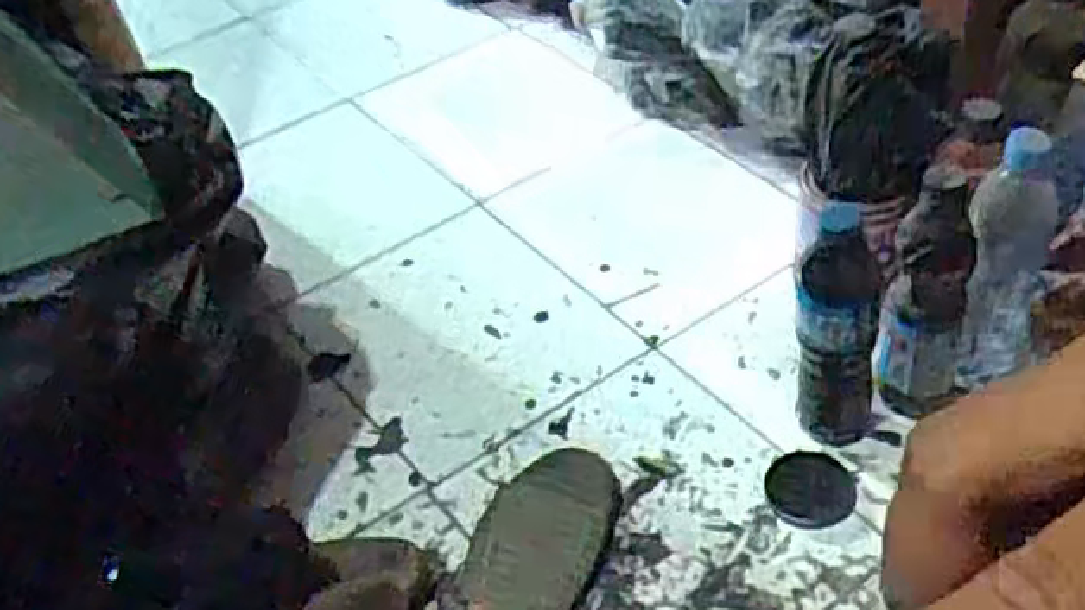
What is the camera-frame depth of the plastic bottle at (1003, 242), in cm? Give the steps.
Opposite edges: (1016, 127), (998, 378)
Physical span parallel to the image plane ≈ 20.3 cm
Span in pixels = sqrt((1016 - 998)^2 + (378 - 127)^2) = 252 px
Focal length ≈ 1130 px
Depth = focal length * physical span / span in pixels = 1130 * 20.3 / 252 = 91.0 cm
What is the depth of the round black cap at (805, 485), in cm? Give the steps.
Opposite edges: (763, 489), (857, 489)
Physical span parallel to the image plane ≈ 7.6 cm
Span in pixels = 857 - 763 = 94 px
Depth = focal length * physical span / span in pixels = 1130 * 7.6 / 94 = 91.4 cm
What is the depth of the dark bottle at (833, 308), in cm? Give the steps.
Opposite edges: (838, 202), (838, 447)
Physical span parallel to the image plane ≈ 19.3 cm
Span in pixels = 447 - 202 = 245 px
Depth = focal length * physical span / span in pixels = 1130 * 19.3 / 245 = 89.0 cm
